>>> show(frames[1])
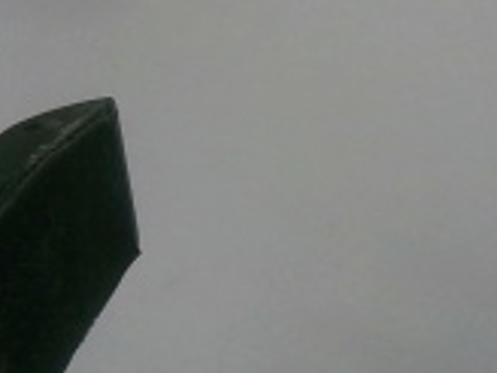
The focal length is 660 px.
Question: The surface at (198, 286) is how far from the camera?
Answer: 185 mm.

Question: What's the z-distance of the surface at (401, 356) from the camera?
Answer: 156 mm.

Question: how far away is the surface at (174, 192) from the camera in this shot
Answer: 215 mm.

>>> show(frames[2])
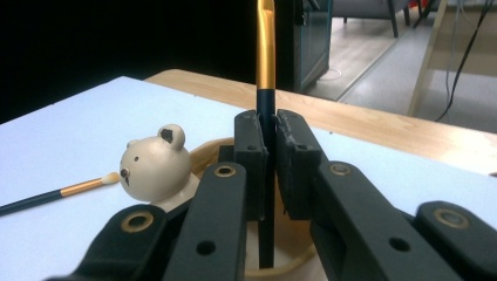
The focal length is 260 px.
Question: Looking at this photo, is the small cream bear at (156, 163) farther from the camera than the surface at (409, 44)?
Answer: No.

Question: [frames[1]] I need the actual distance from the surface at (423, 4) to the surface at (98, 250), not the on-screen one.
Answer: 225 mm.

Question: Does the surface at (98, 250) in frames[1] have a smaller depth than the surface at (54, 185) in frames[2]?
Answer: Yes.

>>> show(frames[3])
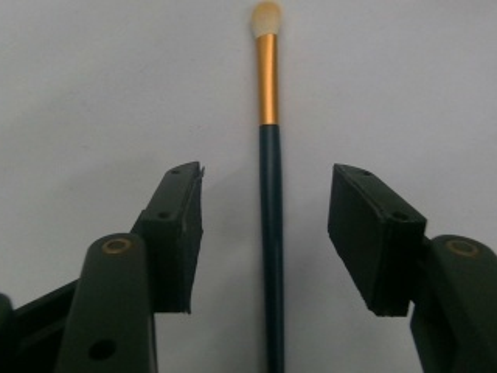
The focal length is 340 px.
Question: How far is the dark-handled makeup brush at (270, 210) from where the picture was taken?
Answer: 121 mm.

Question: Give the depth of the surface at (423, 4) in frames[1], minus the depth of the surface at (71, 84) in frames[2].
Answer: -611 mm.

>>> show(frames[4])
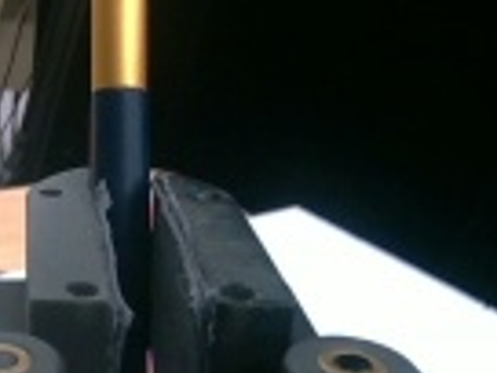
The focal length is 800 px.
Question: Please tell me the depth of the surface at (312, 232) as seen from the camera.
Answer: 490 mm.

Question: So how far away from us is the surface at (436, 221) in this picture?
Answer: 1177 mm.

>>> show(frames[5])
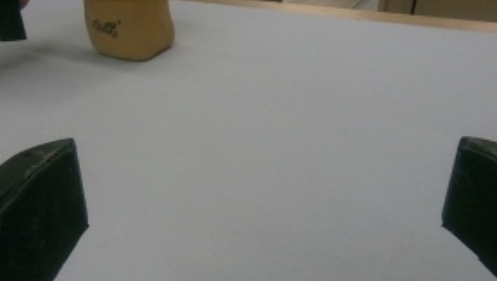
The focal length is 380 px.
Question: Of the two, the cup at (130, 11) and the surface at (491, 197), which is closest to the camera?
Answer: The surface at (491, 197).

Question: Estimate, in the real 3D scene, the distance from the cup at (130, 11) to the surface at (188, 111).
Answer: 124 mm.

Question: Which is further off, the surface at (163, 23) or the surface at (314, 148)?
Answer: The surface at (163, 23).

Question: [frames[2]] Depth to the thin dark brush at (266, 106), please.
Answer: 93 mm.

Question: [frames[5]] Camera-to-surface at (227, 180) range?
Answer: 216 mm.

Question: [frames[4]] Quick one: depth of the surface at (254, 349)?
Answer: 81 mm.

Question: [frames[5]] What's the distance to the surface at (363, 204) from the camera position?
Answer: 194 mm.

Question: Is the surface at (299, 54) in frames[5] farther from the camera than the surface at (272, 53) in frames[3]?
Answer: Yes.

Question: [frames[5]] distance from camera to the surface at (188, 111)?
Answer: 283 mm.

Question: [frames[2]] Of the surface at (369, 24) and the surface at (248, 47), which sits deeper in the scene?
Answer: The surface at (369, 24).

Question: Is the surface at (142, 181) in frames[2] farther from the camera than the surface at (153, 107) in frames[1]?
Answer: No.

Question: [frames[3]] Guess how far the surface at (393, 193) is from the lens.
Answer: 84 mm.

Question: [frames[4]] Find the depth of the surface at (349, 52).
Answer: 1248 mm.

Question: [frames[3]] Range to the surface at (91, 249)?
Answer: 67 mm.

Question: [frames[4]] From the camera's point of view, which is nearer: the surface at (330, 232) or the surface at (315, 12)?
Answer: The surface at (330, 232).

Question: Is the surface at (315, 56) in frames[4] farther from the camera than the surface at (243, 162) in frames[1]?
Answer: Yes.

